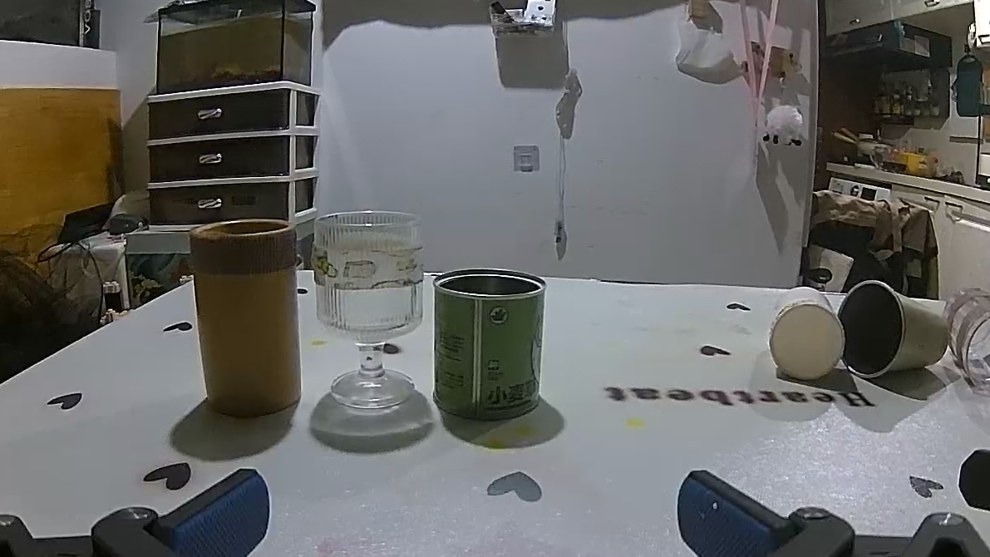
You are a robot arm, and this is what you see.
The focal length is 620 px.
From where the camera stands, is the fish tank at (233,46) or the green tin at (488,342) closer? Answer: the green tin
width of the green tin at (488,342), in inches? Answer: approx. 2.8 inches
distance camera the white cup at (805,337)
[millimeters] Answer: approx. 450 millimeters
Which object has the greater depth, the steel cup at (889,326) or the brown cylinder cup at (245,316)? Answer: the steel cup
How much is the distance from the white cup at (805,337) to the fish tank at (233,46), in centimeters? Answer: approx. 116.0 centimeters
